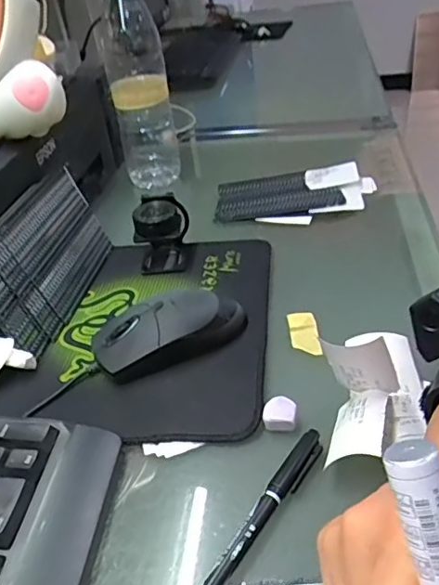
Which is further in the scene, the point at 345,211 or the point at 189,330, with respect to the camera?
the point at 345,211

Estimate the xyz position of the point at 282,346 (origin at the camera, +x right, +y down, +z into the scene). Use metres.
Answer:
(0.046, 0.040, 0.396)

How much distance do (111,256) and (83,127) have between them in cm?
21.9

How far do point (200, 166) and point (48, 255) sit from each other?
1.575ft

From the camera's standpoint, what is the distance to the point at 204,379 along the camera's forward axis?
0.368 m

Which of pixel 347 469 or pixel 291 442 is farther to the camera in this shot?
pixel 291 442

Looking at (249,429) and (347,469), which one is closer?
(347,469)

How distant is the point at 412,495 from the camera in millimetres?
141

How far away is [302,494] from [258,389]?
0.085 meters

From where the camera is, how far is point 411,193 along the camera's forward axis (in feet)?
1.943

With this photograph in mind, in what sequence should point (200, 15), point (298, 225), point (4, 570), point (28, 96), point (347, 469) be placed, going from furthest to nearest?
point (200, 15) > point (298, 225) > point (28, 96) > point (347, 469) > point (4, 570)

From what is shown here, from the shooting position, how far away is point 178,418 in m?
0.338

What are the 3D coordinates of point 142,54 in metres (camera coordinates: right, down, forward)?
(-0.083, -0.255, 0.613)

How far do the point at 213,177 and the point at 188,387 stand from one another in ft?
1.975

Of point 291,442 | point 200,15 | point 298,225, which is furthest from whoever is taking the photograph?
point 200,15

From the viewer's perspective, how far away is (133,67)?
0.629 m

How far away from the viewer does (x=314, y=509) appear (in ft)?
0.897

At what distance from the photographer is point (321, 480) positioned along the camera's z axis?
282 mm

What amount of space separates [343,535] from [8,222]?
1.091ft

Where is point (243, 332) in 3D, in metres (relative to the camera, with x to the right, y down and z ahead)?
(0.018, 0.031, 0.415)

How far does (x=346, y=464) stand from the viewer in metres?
0.279

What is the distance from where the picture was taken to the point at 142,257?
1.712 feet

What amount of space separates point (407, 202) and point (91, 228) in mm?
319
